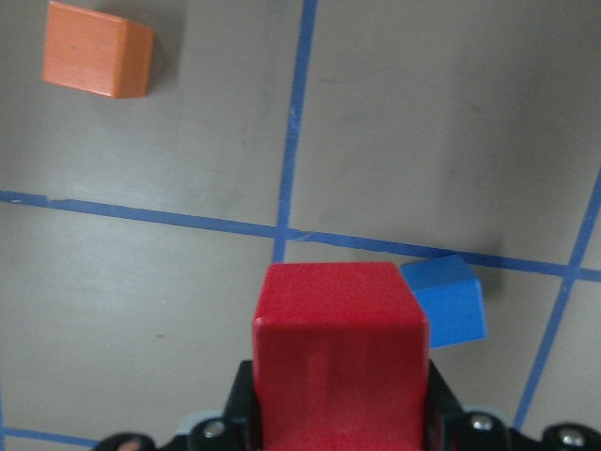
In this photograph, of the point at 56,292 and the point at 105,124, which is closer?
the point at 105,124

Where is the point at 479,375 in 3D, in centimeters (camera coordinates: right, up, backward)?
(15.5, -13.1, -38.1)

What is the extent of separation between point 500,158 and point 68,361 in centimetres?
40.4

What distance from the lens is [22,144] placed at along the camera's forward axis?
337mm

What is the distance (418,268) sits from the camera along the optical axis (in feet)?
1.12

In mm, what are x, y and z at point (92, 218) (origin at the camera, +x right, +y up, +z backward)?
(-169, 6, -352)

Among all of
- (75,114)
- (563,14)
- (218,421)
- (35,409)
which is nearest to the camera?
(218,421)

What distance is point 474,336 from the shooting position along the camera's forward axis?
1.032 feet

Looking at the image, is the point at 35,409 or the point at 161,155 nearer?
the point at 161,155

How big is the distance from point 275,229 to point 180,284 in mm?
94

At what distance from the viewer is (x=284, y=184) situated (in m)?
0.34

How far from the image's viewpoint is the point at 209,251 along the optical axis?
356 millimetres

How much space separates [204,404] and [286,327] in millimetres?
321

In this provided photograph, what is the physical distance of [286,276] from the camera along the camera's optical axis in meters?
0.15

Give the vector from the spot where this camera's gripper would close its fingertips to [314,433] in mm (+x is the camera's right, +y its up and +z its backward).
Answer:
(-8, -3, 32)

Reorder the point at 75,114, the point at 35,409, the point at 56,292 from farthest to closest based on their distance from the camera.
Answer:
the point at 35,409 → the point at 56,292 → the point at 75,114

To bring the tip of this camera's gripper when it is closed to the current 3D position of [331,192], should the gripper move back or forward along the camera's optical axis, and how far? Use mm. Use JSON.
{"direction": "forward", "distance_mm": 179}

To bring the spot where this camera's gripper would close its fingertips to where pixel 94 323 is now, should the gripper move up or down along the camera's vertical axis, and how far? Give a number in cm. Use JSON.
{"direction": "down", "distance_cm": 2.8}

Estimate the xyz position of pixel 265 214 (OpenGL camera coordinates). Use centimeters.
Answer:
(-2.9, 0.9, -34.6)

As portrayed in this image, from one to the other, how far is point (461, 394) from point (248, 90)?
0.31 metres

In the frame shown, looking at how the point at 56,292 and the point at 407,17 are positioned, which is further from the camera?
the point at 56,292

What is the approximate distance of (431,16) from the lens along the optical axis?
30.1 cm

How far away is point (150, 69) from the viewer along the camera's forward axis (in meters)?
0.32

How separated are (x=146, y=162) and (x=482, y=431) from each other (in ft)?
0.98

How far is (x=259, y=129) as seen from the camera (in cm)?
32.7

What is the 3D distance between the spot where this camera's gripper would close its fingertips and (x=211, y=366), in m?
0.26

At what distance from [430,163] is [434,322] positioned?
11.8 cm
